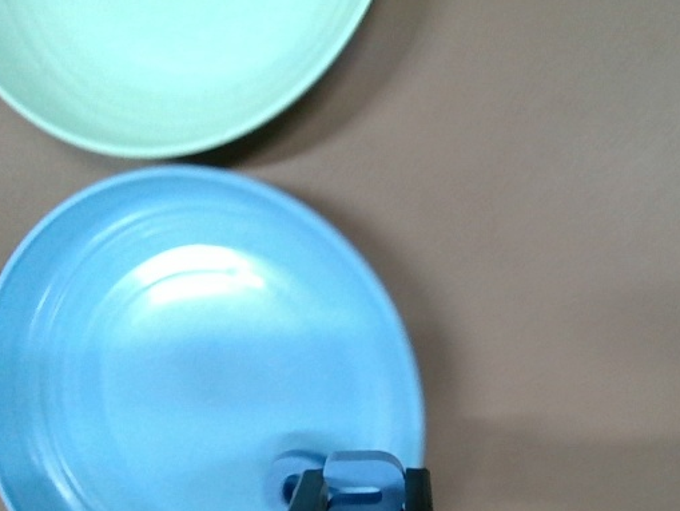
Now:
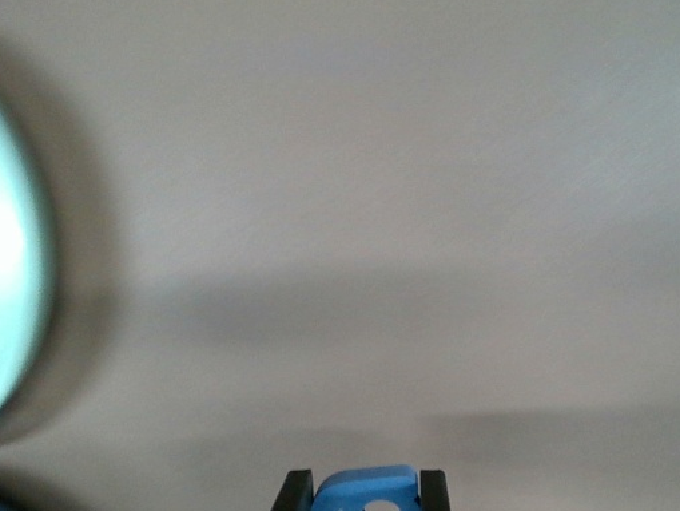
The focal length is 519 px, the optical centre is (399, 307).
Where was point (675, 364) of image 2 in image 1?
out of view
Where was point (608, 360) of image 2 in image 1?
out of view
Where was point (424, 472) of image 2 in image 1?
on the gripper
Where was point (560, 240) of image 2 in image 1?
out of view
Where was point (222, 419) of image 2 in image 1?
[602, 88]
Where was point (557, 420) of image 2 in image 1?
out of view
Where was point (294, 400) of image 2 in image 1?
out of view
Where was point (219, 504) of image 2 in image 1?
[589, 196]
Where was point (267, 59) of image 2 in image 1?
out of view
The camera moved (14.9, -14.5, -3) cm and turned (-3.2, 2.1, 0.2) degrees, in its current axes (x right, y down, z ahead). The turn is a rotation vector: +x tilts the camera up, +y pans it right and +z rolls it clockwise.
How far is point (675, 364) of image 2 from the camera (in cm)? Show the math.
In image 1: out of view, so can't triangulate
Depth ≈ 19.8 cm
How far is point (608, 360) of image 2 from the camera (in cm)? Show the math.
In image 1: out of view, so can't triangulate
Depth ≈ 20.2 cm
